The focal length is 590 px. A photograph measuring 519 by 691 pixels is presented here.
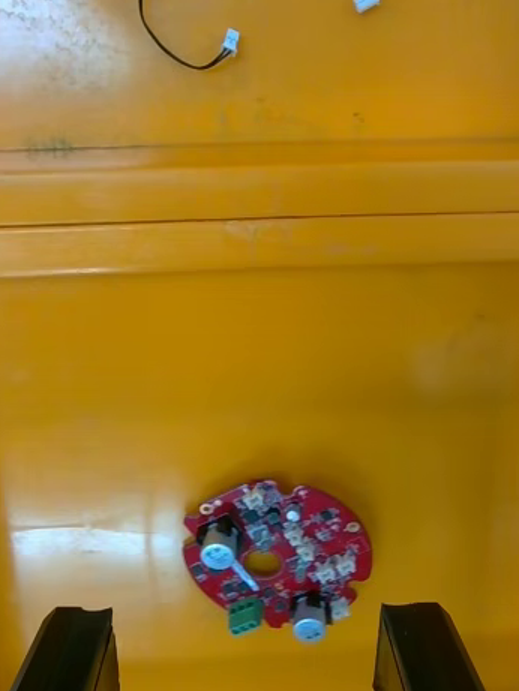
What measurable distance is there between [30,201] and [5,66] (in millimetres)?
80

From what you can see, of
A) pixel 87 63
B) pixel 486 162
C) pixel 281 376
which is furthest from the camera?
pixel 281 376

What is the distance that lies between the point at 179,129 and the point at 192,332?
8.2cm

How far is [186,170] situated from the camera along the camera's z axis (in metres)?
0.17

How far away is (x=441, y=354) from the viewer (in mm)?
267

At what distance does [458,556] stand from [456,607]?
0.114 feet

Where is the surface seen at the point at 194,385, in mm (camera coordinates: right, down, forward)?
(-29, 18, 264)

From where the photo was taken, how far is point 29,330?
0.25 m

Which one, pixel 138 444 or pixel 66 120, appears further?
pixel 138 444

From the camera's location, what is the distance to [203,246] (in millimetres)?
178

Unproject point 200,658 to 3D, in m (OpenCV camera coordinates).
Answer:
(-0.033, 0.172, 0.320)

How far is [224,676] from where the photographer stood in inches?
12.84

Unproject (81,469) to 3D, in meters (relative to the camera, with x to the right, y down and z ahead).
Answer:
(-0.083, 0.058, 0.275)

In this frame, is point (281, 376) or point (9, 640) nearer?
point (281, 376)

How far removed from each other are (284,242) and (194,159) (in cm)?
6.9

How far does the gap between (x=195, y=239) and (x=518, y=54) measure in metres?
0.15

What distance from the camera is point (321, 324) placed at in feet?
0.85

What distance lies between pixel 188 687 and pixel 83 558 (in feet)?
0.34

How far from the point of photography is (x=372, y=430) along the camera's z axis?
0.28 m

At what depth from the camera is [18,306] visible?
0.25 metres

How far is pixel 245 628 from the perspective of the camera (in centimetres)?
29.1

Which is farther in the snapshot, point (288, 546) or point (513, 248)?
point (288, 546)

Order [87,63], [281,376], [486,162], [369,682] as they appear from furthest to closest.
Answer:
[369,682], [281,376], [87,63], [486,162]
